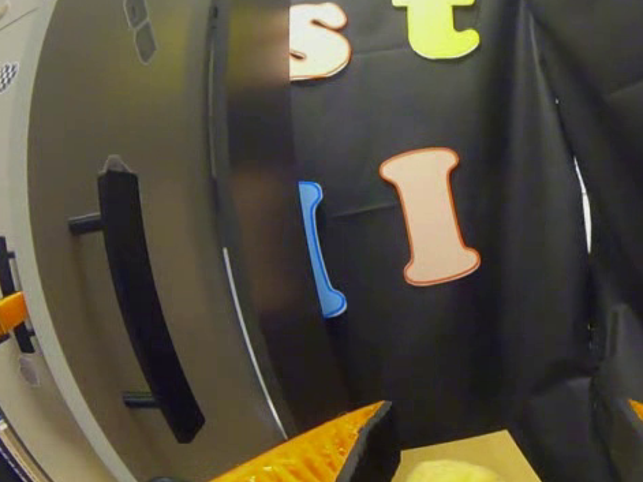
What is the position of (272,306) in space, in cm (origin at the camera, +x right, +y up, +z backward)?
(-5.6, -7.7, -46.7)

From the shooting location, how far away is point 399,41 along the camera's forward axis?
36.42 inches

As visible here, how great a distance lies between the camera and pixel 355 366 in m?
0.913

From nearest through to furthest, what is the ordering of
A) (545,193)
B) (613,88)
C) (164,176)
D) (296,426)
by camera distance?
(164,176), (296,426), (613,88), (545,193)

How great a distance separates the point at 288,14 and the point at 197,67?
429 millimetres

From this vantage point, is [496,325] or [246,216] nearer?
[246,216]

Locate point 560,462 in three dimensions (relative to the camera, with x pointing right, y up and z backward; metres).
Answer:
(0.488, -0.600, -0.787)

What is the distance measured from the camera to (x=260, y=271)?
0.454 meters

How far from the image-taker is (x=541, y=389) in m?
0.843

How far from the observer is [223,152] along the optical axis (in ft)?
1.327

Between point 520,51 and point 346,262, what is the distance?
68.5cm

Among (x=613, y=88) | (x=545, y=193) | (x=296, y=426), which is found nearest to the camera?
(x=296, y=426)

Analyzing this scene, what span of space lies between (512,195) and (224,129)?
2.267 feet

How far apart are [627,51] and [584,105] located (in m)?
0.189

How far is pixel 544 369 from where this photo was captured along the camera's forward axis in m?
0.835

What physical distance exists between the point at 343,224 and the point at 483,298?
349 mm

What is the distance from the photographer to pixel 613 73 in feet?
1.817

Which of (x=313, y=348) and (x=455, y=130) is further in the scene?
(x=455, y=130)

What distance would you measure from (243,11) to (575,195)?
746 millimetres

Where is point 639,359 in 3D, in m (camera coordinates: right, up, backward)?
(0.597, -0.284, -0.665)

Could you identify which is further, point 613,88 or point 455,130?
point 455,130

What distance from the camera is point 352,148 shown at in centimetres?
92.4

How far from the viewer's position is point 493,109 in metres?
0.888
